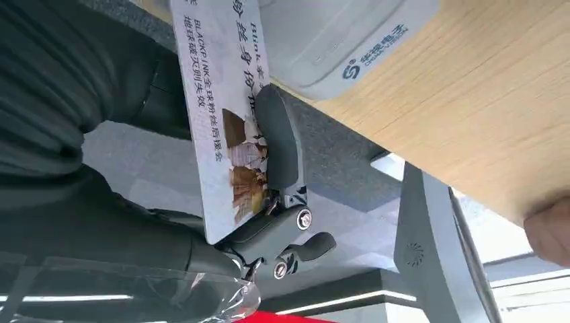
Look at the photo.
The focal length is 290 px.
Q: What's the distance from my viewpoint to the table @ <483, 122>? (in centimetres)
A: 21.4 centimetres.
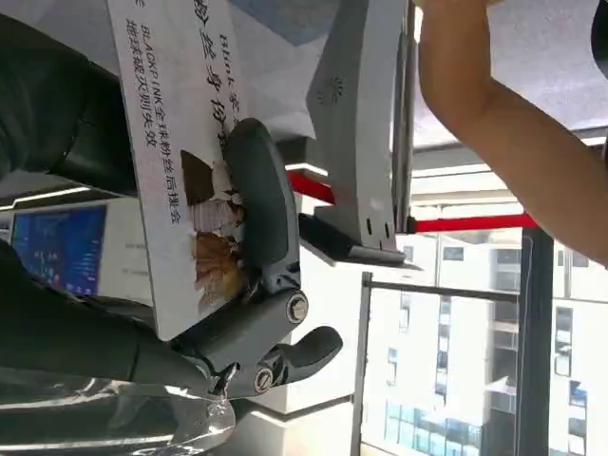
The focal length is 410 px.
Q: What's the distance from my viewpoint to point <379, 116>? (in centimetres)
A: 133.9 centimetres.
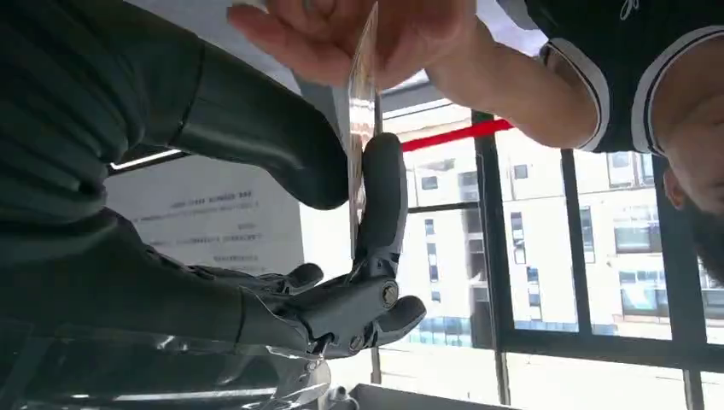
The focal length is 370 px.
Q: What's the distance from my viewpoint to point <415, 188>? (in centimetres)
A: 403.9 centimetres.
